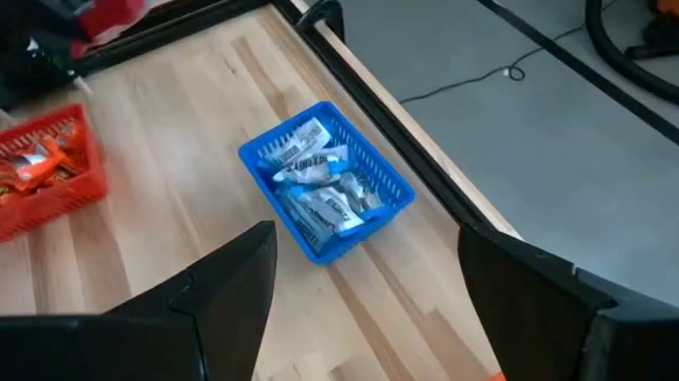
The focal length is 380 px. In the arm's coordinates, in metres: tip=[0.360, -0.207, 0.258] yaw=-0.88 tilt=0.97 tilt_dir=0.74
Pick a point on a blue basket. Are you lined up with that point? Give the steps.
Blue basket: at (393, 189)
Going straight down, the gripper lands at: (371, 368)
Error right in the picture ≈ 0.028 m
Error up in the picture ≈ 0.152 m
Picture right, in the arm's axes = (cos(yaw), sin(yaw)) = (cos(-0.88), sin(-0.88)) = (0.637, -0.771)
Picture up, in the arm's axes = (-sin(yaw), cos(yaw)) = (0.771, 0.637)
Move = error right × picture right + error up × picture up = 0.028 × (0.637, -0.771) + 0.152 × (0.771, 0.637) = (0.135, 0.075) m
New position = tip + move = (0.360, -0.207) + (0.135, 0.075) = (0.495, -0.132) m
Distance to move = √(0.135² + 0.075²) = 0.154 m
Lined up (within 0.02 m)? 0.154 ≥ 0.02, so no
